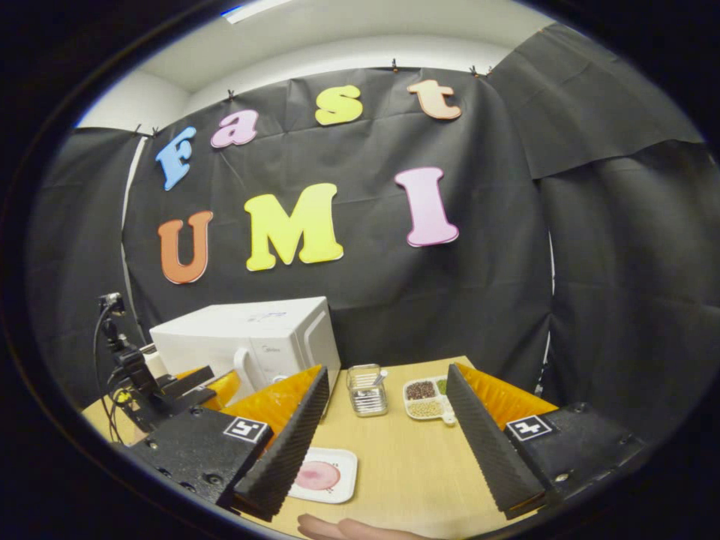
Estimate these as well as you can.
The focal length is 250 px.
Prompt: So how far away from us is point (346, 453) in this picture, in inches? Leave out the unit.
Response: 11.6

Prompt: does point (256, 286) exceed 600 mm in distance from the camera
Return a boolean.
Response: true

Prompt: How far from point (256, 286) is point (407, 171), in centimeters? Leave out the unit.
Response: 69.1

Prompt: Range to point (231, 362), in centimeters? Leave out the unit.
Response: 38.3

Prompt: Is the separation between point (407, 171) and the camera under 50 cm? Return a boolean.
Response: false

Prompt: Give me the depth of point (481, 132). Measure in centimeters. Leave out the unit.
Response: 67.1

